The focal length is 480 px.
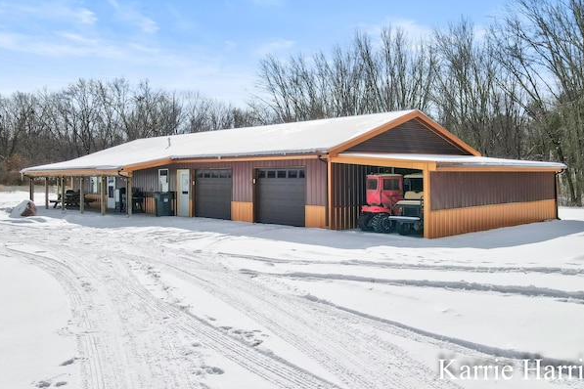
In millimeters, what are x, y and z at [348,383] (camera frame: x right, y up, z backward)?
(485, -1619, -4124)

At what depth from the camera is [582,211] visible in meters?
21.9

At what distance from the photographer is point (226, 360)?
183 inches

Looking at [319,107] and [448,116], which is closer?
[448,116]

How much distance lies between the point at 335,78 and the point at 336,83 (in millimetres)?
450

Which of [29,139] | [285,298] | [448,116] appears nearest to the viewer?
[285,298]

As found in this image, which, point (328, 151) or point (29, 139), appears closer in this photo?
point (328, 151)

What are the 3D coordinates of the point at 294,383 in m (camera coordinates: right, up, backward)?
(0.03, -1.62, -4.13)

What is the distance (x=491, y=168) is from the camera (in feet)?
48.6

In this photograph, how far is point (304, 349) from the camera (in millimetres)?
4951

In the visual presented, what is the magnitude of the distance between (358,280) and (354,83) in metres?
35.5

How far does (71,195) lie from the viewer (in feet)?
81.2

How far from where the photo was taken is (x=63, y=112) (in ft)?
183

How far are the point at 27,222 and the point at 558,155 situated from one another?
28.2 m

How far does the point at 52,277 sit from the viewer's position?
8.45 metres

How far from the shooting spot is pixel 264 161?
1681cm

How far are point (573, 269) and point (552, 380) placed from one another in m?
4.59

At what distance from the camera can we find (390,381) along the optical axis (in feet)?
13.6

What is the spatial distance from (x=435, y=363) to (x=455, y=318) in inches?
54.5

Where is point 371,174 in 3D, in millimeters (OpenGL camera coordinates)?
(2540, 644, -15414)

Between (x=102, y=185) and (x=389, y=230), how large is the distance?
1216 centimetres

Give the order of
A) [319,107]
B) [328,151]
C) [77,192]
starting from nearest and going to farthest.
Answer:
1. [328,151]
2. [77,192]
3. [319,107]

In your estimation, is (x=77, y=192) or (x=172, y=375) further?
(x=77, y=192)
